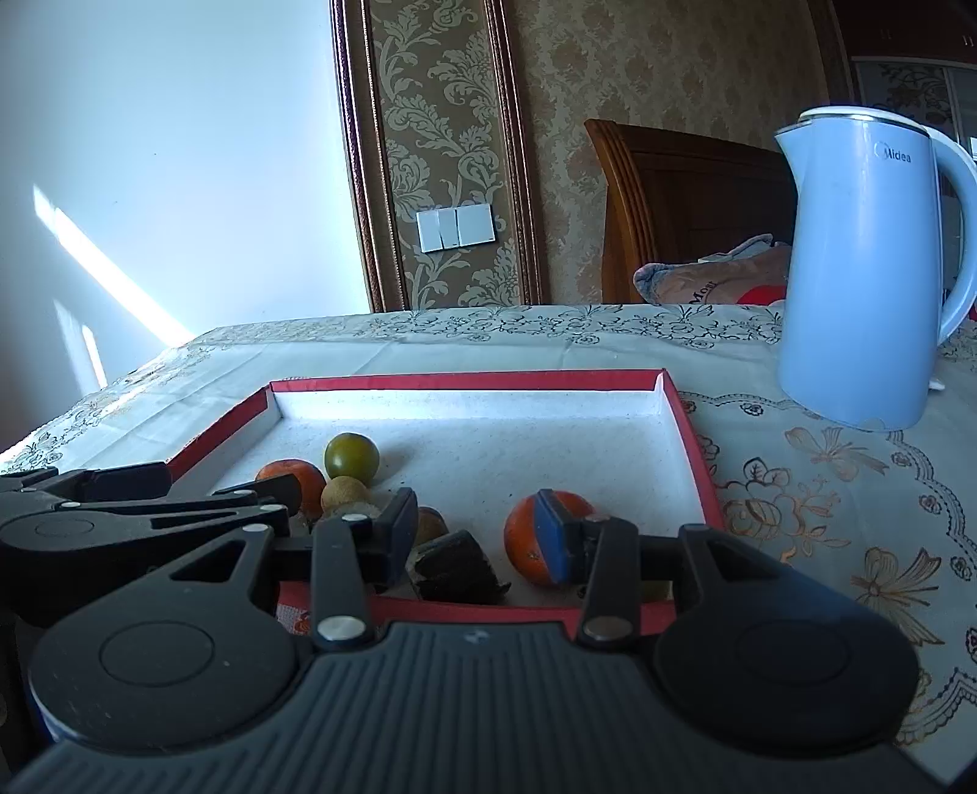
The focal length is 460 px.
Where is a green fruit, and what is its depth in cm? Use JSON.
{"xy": [351, 453], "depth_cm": 26.2}
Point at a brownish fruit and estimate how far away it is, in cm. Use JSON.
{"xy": [310, 478], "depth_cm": 23.7}
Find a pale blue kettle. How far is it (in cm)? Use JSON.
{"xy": [846, 373], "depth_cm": 24.7}
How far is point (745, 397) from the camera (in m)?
0.31
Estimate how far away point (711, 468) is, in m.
0.24
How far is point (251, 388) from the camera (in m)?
0.46
